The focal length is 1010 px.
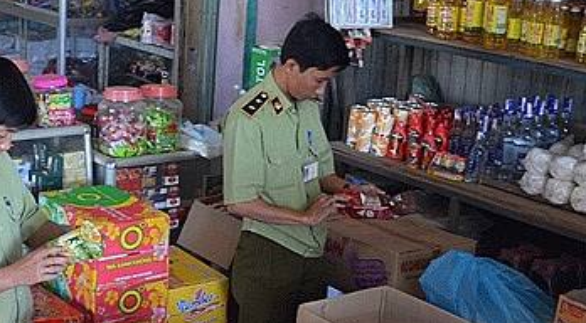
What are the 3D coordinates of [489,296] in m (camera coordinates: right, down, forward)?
(0.69, 0.48, 3.53)

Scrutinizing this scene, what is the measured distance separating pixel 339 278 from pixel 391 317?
1016 millimetres

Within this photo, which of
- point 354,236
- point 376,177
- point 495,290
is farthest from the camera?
point 376,177

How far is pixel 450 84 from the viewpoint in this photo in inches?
218

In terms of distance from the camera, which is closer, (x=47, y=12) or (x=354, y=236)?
(x=354, y=236)

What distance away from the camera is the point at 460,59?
17.8 ft

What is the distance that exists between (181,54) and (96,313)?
2.29 meters

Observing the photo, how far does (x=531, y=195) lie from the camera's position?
4.48 metres

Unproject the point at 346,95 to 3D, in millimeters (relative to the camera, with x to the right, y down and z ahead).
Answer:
(291, -365, 5554)

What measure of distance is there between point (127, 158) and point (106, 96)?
0.93 ft

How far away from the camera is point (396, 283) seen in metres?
4.01

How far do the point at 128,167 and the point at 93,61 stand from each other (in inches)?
90.3

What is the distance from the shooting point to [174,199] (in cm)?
459

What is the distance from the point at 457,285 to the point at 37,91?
189 cm

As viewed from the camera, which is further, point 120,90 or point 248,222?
point 120,90

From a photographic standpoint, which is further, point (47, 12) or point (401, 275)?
point (47, 12)

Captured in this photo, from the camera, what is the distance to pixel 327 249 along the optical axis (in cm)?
434

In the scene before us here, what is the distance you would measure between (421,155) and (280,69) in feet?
4.68

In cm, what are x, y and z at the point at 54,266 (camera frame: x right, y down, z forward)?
(-61, 27, 257)

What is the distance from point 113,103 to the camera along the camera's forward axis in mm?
4411

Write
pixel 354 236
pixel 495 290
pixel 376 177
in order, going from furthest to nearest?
pixel 376 177, pixel 354 236, pixel 495 290

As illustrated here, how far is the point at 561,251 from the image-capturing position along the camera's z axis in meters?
4.88

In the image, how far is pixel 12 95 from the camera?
2.50m
